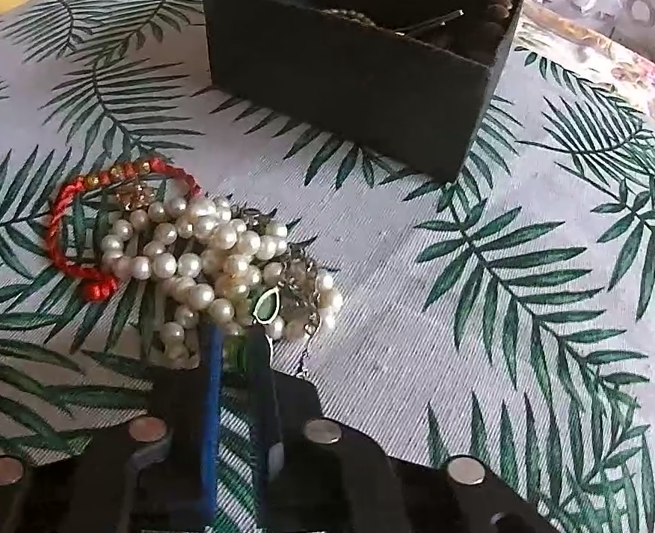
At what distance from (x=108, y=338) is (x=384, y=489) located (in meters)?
0.103

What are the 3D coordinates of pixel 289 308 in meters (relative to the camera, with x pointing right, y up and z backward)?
(-0.011, -0.013, -0.141)

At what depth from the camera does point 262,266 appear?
0.149m

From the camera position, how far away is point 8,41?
24.4cm

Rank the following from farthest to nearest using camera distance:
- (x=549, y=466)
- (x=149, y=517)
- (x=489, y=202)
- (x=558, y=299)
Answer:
(x=489, y=202) → (x=558, y=299) → (x=549, y=466) → (x=149, y=517)

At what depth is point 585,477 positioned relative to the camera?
122 millimetres

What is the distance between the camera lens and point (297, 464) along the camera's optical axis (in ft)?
0.264

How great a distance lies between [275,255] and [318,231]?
2.3 cm

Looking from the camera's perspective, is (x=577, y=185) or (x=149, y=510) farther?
(x=577, y=185)

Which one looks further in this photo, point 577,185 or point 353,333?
point 577,185

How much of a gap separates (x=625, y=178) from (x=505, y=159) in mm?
79

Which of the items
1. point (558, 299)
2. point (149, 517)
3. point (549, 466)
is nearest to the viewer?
point (149, 517)

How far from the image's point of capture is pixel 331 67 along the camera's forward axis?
6.77 inches

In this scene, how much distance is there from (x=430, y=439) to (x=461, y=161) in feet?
0.346

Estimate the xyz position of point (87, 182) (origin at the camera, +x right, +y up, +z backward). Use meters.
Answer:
(-0.095, 0.033, -0.164)

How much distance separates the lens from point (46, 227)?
0.155 metres

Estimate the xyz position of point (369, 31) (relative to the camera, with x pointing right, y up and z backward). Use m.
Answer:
(0.018, 0.084, -0.152)

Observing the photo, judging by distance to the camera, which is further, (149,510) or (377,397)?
(377,397)

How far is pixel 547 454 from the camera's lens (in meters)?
0.127

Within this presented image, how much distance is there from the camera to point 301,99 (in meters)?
0.193

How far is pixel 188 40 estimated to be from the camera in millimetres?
244

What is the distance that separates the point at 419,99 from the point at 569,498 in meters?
0.148

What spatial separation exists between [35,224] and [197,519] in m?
0.141
